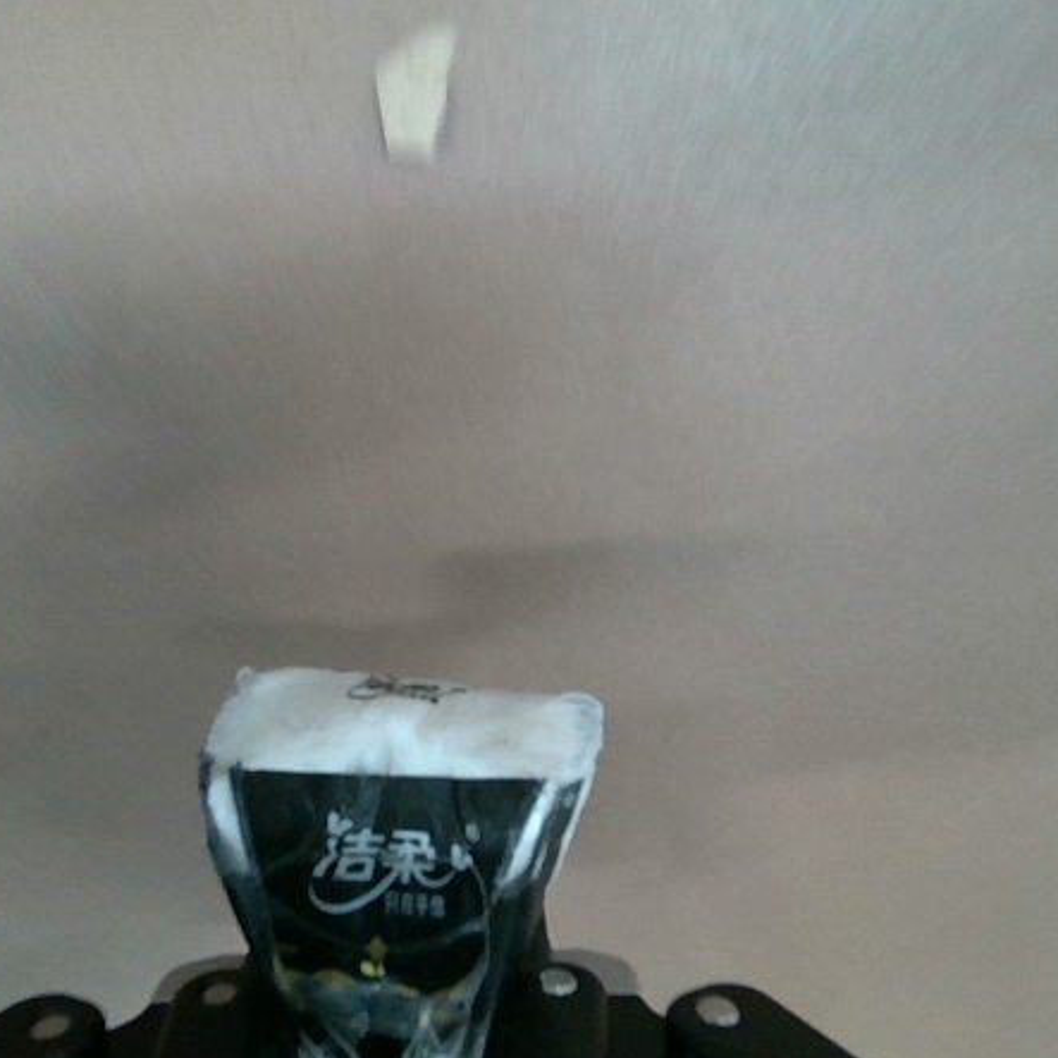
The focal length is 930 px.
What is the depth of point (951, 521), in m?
0.17
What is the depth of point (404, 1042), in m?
0.11
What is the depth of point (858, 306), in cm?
15.6
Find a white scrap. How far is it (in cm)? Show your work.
Pixel: (416, 89)
Edges: (373, 86), (446, 96)
Apparent span = sqrt((446 - 373)^2 + (96 - 86)^2) = 74 px
True span: about 1.1 cm
Distance = focal length * true span / apparent span = 930 * 1.1 / 74 = 13.8 cm
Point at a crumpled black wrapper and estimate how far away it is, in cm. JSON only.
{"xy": [395, 834], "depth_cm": 10.3}
